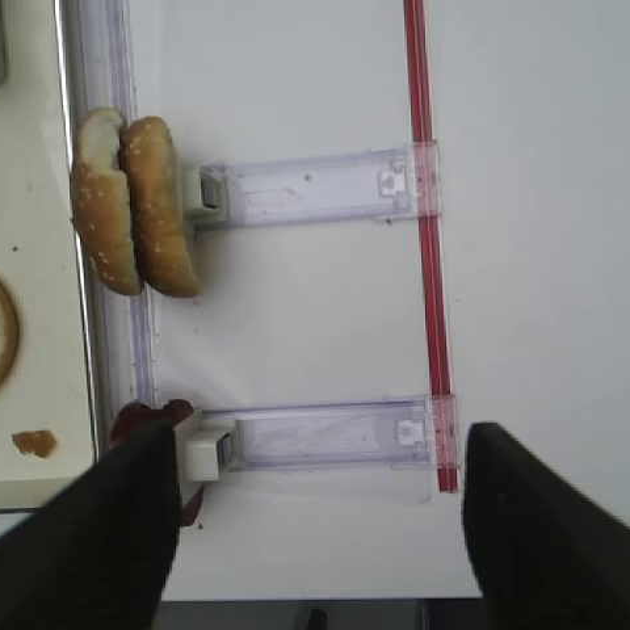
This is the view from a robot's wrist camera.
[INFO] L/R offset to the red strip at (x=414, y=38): Right: 2.0 inches.
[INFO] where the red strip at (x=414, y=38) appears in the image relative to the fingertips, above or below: Above.
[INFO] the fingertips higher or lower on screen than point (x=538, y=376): Lower.
